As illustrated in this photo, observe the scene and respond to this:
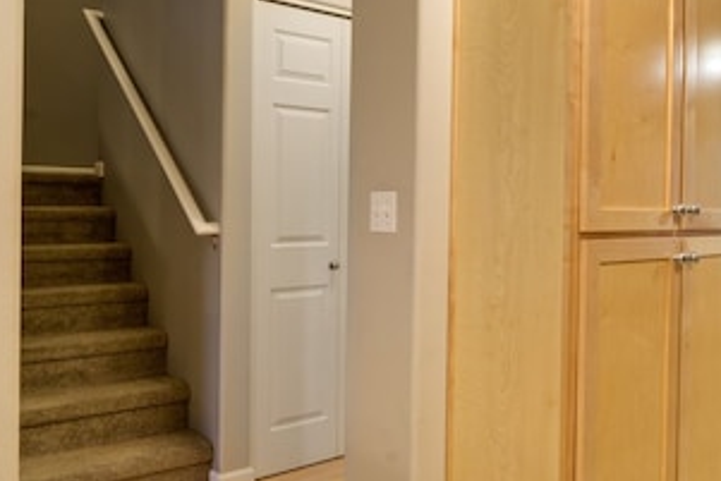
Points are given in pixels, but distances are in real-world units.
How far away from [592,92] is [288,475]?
7.41 feet

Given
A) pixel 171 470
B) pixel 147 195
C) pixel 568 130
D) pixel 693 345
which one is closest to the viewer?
pixel 568 130

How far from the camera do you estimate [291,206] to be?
3.13m

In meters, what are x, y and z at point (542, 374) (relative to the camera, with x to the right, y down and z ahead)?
(0.46, 0.33, 1.64)

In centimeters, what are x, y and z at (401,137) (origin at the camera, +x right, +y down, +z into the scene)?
(12, -28, 186)

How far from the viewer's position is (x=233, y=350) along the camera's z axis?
9.64 ft

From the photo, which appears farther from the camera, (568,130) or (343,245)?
(343,245)

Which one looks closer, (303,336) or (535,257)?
(535,257)

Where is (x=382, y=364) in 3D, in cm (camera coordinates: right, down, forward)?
(7, 35, 194)

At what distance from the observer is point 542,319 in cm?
164

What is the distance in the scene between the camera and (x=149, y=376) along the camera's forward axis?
10.8 feet

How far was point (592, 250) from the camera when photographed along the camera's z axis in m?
1.60

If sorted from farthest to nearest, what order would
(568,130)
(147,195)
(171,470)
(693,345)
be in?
(147,195) → (171,470) → (693,345) → (568,130)

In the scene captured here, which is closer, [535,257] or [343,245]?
[535,257]

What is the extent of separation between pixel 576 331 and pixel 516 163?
44 cm

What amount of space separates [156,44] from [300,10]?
2.70 ft

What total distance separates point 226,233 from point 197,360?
608 millimetres

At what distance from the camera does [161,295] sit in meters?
3.42

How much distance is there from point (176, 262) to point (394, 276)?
1.70 meters

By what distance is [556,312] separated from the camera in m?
1.60

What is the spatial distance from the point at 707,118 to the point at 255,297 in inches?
75.7

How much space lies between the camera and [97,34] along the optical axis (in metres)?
3.90

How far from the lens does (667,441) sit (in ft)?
5.90
